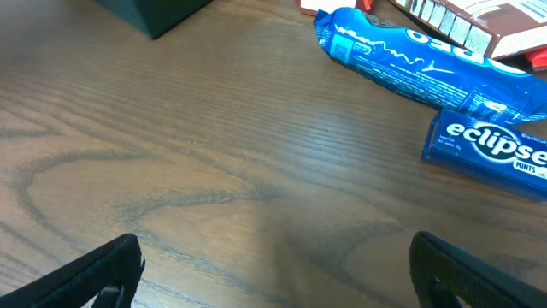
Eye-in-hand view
To tow the box at 494,26 closer to the centre of the photo, which side of it should the rope be tied to, left or right?
(a) left (b) right
a
If this photo were rotated a quarter turn clockwise, which part would the blue Oreo pack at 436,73 end up in, top or bottom?
(a) top (b) bottom
b
Would the blue Oreo pack have to move leftward in the picture to reach its centre?
(a) yes (b) no
a
